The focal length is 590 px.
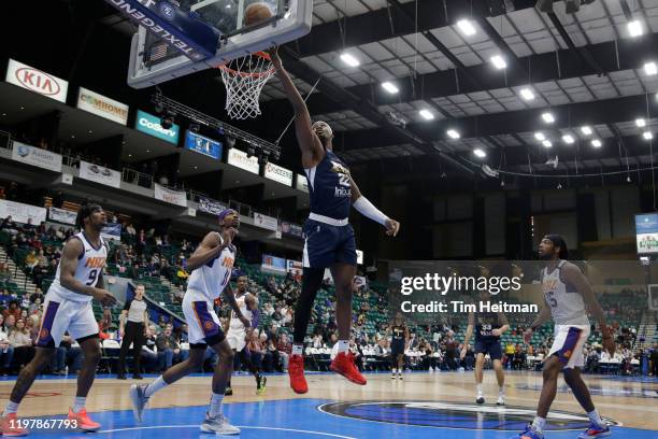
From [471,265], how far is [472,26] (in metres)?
20.8

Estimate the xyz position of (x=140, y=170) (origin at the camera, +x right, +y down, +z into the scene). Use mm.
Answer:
(-8571, -2222, 26656)

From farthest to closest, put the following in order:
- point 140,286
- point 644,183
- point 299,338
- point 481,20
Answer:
point 644,183 > point 481,20 > point 140,286 > point 299,338

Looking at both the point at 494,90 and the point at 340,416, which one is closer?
the point at 340,416

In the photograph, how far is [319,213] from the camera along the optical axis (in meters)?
4.41

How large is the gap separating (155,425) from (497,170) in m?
27.5

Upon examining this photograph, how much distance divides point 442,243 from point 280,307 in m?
17.2

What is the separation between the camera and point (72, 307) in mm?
5625

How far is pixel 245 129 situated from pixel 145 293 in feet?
34.0

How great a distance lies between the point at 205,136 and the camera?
2680 centimetres

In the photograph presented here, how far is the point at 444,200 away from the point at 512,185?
558 centimetres

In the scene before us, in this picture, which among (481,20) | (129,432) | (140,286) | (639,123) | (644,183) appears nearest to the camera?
(129,432)

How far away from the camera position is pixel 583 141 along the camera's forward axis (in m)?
28.4

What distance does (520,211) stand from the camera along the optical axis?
119 ft

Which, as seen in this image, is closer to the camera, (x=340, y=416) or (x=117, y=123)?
(x=340, y=416)

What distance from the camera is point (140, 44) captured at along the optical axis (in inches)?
296

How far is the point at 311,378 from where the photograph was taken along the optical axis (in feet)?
51.5

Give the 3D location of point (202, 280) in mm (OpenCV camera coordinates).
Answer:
(-1303, 626, 6051)

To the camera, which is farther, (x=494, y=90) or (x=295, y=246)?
(x=295, y=246)

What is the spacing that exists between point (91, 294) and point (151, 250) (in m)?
19.3

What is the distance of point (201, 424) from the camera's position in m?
6.05

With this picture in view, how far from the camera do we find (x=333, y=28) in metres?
18.6

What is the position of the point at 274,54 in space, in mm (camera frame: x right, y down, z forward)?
(-411, -1248, 4438)
